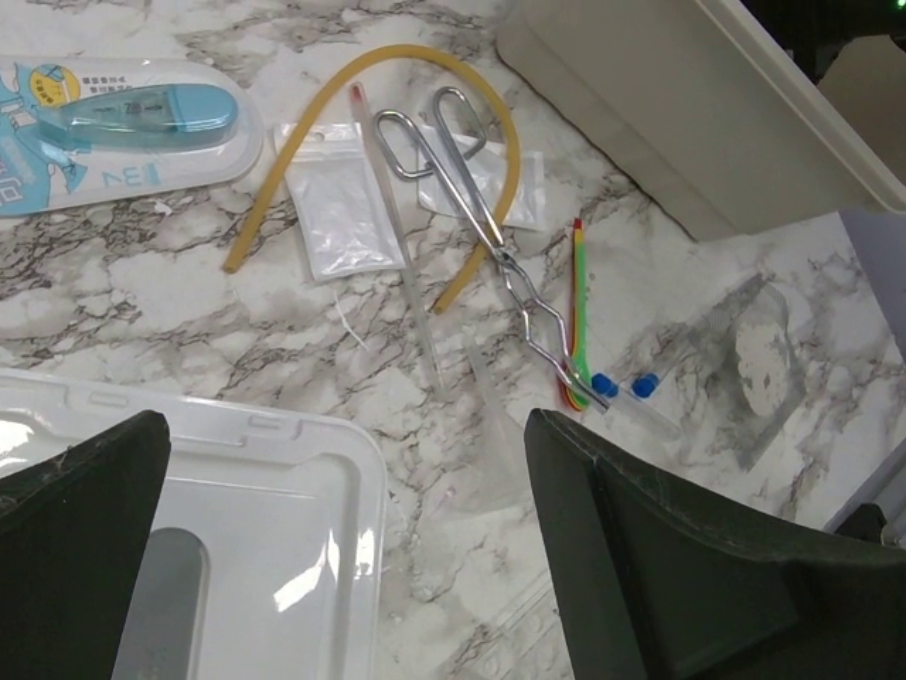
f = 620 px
[request] If the arm must grab whichever item is horizontally nearer the right edge of the image, which does it take, the green stick near (582, 303) or the blue packaged correction tape near (78, 119)?
[reply] the green stick
[request] Mirror the photo across its vertical centre line. From the green stick near (582, 303), which way is the blue packaged correction tape near (78, 119) now, left or right?
[reply] right
